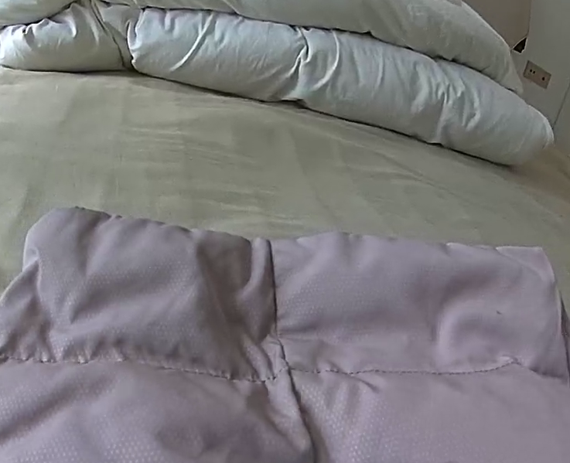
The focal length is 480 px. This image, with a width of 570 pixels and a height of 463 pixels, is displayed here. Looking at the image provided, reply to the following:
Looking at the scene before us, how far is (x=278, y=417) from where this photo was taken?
0.436 feet

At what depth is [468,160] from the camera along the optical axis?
770 millimetres

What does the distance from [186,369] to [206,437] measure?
0.03 metres

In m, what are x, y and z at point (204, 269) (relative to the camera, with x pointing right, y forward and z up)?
(-0.030, 0.175, -0.014)

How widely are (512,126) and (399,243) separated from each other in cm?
68.4

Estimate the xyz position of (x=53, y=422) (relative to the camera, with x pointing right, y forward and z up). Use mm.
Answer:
(-63, 111, -51)

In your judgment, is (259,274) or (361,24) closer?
(259,274)

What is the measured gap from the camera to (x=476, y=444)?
130 mm

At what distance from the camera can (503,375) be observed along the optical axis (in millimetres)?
165

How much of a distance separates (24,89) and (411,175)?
1.616 ft

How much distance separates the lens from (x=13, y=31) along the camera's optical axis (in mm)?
568

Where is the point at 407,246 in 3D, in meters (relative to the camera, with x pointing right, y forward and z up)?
(0.055, 0.208, -0.004)

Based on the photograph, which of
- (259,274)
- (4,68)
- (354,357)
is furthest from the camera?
(4,68)

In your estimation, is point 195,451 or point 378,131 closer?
point 195,451

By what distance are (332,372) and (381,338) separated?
3.1 centimetres

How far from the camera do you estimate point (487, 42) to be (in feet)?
2.42

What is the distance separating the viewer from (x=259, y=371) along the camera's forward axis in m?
0.15

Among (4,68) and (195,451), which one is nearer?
(195,451)

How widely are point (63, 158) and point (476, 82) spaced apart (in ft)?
2.19

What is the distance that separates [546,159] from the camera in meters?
1.11

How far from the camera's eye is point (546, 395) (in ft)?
0.52

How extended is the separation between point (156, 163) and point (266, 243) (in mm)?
240

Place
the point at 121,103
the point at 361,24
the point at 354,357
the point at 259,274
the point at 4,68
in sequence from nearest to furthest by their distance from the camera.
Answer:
the point at 354,357 → the point at 259,274 → the point at 121,103 → the point at 4,68 → the point at 361,24
